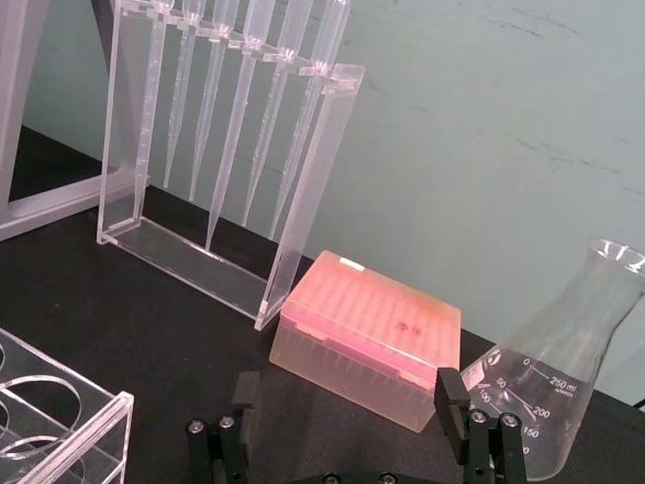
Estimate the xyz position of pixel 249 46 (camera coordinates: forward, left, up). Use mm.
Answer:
(252, 42, 114)

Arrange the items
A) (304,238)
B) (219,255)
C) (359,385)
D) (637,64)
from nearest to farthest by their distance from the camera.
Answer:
(359,385), (304,238), (219,255), (637,64)

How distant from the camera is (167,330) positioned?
28.6 centimetres

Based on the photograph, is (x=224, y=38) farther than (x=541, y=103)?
No

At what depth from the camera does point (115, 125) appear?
29.7 cm

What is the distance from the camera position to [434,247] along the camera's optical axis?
70.4 cm

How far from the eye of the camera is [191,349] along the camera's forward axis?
0.916 ft

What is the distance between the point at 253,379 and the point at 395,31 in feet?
1.853

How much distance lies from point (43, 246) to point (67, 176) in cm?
13.3

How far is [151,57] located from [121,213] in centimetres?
12.5

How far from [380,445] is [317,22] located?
0.562 meters

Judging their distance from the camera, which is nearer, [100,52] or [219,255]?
[219,255]

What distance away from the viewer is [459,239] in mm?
686

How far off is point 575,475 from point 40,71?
96.4 cm

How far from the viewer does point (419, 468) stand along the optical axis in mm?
257

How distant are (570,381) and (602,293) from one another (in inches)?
2.13

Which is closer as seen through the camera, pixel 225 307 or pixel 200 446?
pixel 200 446

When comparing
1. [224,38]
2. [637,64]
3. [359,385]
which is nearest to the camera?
[224,38]

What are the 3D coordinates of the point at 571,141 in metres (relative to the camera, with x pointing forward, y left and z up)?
(0.585, -0.336, 0.136)

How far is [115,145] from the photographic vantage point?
0.305 metres

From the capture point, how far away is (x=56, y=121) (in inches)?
31.92

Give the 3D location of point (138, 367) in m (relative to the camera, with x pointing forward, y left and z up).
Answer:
(0.254, 0.109, -0.075)

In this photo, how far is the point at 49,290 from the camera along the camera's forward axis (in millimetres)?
283
